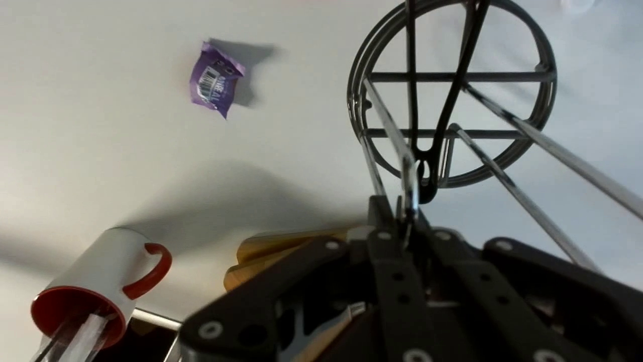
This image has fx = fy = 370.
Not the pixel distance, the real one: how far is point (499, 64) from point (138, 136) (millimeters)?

It's about 381 mm.

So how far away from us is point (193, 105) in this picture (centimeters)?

Approximately 38.0 cm.

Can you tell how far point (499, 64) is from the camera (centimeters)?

That's 37.2 cm.

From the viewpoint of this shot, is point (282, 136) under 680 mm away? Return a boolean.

true

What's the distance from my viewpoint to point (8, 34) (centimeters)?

34.2 cm or so.

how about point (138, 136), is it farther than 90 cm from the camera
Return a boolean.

false

